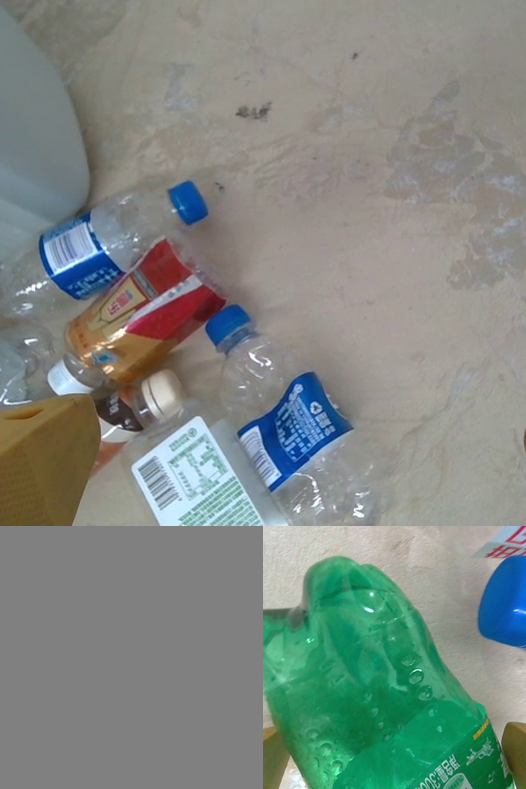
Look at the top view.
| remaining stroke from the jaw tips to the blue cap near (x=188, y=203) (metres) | 0.23 |
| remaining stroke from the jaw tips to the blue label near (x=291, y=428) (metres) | 0.11 |
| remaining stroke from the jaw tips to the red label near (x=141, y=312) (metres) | 0.16 |
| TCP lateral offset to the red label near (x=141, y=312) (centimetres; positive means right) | -11 |
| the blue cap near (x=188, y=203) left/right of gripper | left |
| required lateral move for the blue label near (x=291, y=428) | left |
